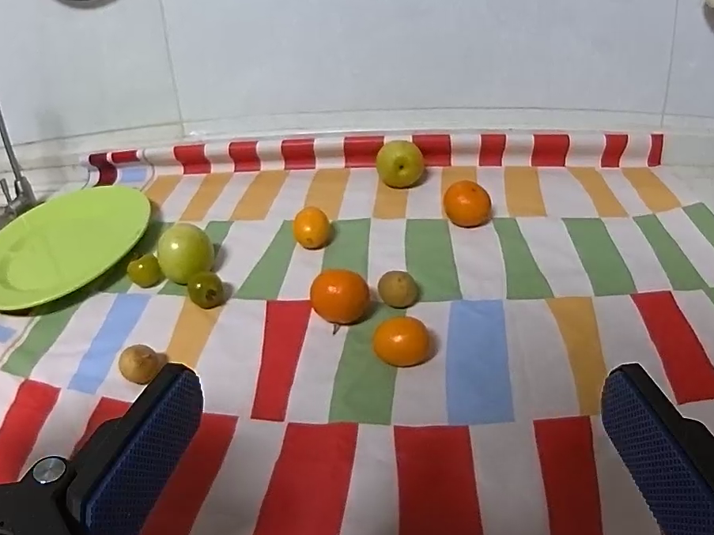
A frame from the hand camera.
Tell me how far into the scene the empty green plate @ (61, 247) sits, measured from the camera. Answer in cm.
Its depth is about 42.2 cm.
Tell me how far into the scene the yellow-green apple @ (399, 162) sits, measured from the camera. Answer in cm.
Its depth is about 48.4 cm.
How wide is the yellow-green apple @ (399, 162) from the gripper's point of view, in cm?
Approximately 5.0 cm.
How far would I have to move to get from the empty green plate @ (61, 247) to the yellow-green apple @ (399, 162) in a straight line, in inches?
Around 14.6 in.
